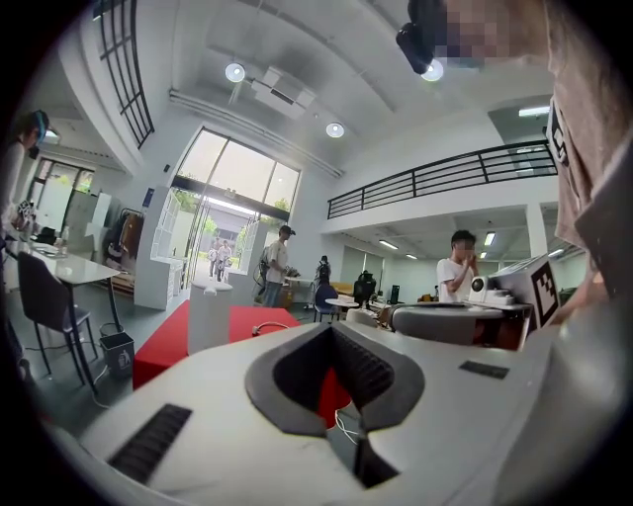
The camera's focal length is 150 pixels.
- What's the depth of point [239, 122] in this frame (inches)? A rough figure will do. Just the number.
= 106
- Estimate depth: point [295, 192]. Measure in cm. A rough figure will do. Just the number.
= 418
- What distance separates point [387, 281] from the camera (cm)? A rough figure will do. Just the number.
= 662
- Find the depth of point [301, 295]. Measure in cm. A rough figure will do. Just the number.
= 386
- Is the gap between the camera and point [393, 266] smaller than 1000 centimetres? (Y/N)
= Y
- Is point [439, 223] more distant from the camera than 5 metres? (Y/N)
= N
